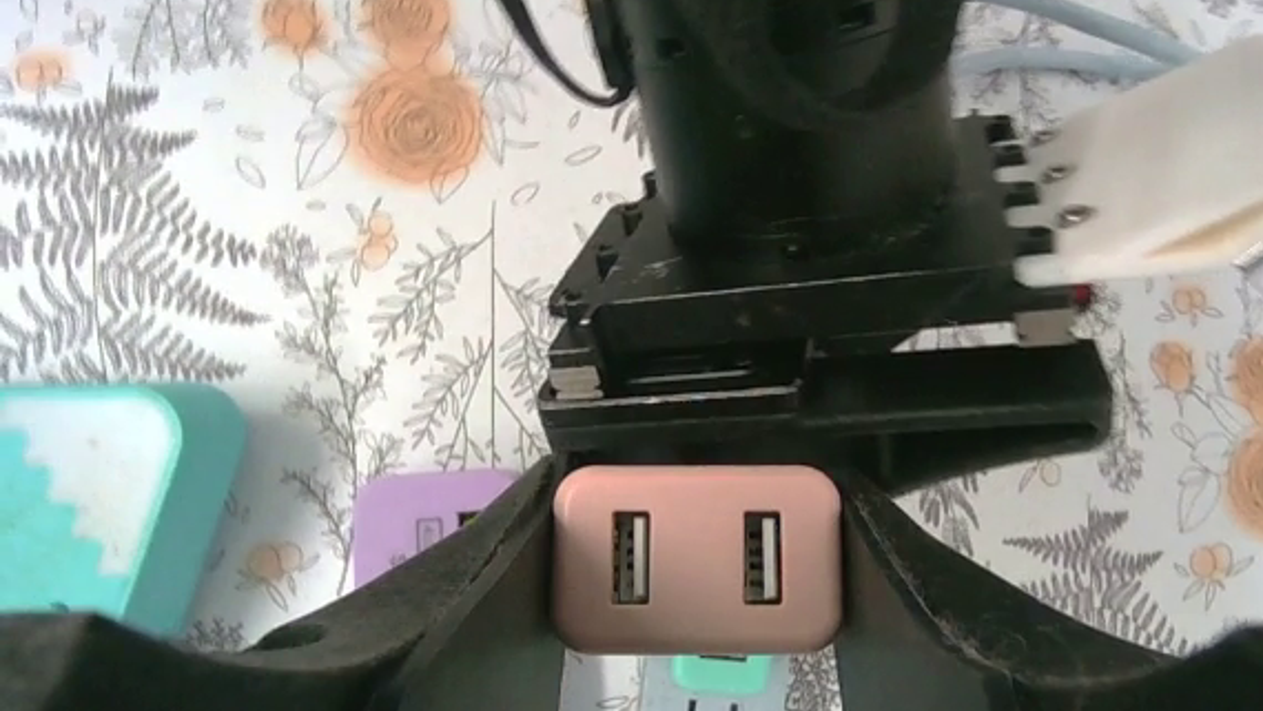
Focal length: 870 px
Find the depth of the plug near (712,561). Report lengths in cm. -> approx. 11.4 centimetres
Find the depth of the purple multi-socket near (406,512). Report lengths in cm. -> approx. 25.4 centimetres
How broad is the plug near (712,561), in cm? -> approx. 2.4 centimetres
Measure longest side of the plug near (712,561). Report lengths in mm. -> approx. 38 millimetres
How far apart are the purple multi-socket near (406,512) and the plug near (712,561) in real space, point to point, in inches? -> approx. 6.6 inches
